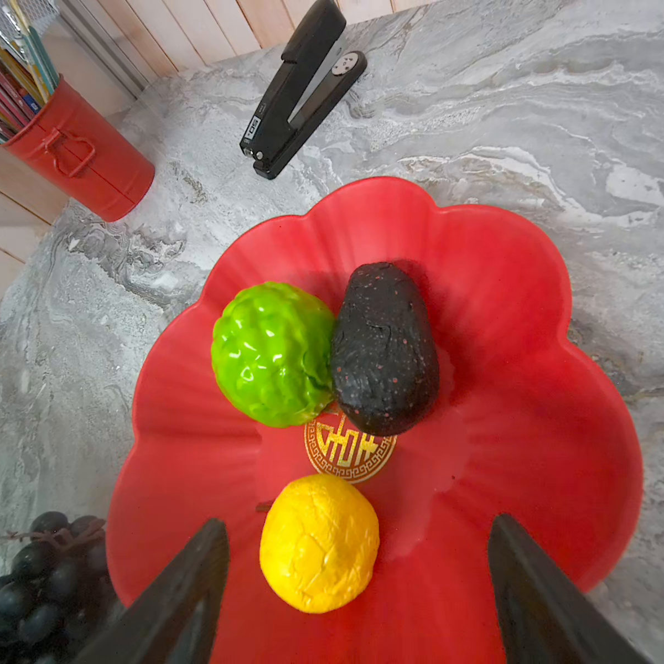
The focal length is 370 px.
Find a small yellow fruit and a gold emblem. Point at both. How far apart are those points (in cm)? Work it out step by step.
Small yellow fruit: at (321, 522), depth ≈ 15.3 cm
Gold emblem: at (347, 452), depth ≈ 21.2 cm
Offset in the image plane ≈ 1.2 cm
Depth offset = 21.2 - 15.3 = 5.9 cm
Distance = √(offset in the image plane² + depth offset²) = √(1.2² + 5.9²) = 6.0 cm
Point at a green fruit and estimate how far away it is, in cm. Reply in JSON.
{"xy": [274, 328], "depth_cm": 18.3}
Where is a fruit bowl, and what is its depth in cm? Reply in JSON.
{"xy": [524, 446], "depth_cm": 16.2}
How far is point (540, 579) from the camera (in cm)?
7.1
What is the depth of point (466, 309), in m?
0.201
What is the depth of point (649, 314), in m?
0.179
